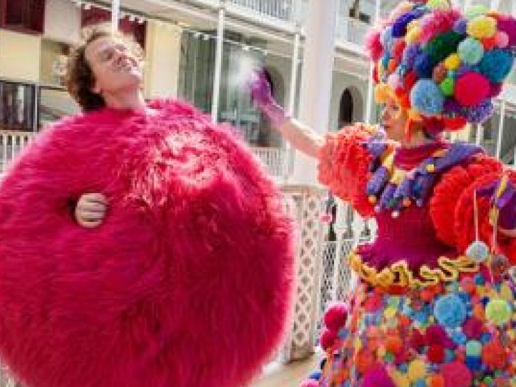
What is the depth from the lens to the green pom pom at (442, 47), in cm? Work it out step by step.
Edge pixels: (428, 58), (465, 35)
True span parallel to the image plane ≈ 9.5 cm
Span in pixels = sqrt((465 - 428)^2 + (58 - 35)^2) = 44 px
Focal length ≈ 720 px
Depth = focal length * true span / span in pixels = 720 * 9.5 / 44 = 155.5 cm
